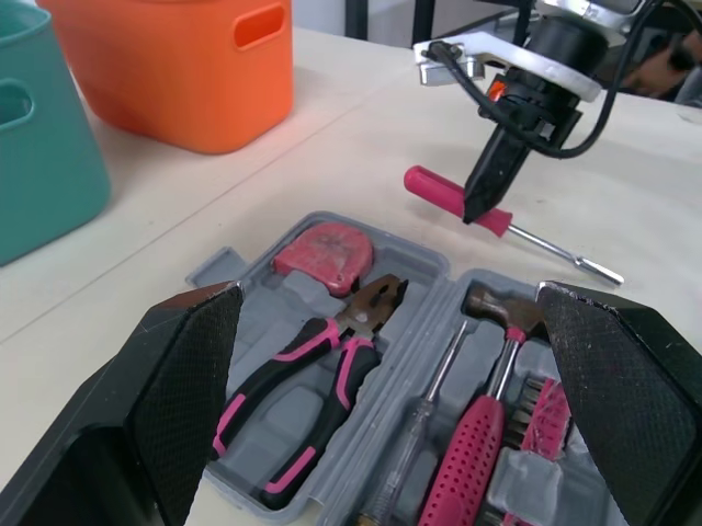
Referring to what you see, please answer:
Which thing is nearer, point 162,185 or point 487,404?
point 487,404

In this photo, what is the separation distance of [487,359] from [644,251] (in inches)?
7.10

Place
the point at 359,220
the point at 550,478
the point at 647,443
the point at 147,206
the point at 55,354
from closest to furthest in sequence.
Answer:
1. the point at 647,443
2. the point at 550,478
3. the point at 55,354
4. the point at 359,220
5. the point at 147,206

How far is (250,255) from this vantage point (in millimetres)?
323

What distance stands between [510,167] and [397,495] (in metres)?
0.207

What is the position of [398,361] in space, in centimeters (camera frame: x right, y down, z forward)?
(2.6, 5.5, 23.9)

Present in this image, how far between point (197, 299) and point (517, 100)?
0.254 m

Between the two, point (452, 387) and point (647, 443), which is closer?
point (647, 443)

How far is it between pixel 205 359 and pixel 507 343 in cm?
21.3

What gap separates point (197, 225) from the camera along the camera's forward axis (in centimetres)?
35.3

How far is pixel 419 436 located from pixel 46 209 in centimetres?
30.9

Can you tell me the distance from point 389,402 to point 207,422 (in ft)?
0.509

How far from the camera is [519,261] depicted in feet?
1.044

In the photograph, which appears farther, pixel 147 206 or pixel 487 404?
pixel 147 206

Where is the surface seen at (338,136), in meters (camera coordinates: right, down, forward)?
(-0.015, -0.136, 0.469)

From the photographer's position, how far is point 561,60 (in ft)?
0.848

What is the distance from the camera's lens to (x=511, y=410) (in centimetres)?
22.7

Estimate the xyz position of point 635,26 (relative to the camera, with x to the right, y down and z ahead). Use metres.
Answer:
(0.159, -0.132, 0.241)

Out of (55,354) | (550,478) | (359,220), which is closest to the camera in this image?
(550,478)

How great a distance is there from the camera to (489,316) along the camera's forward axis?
270 mm

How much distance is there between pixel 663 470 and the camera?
62 millimetres

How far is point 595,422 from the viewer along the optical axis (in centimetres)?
7.9

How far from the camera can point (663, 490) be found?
62mm
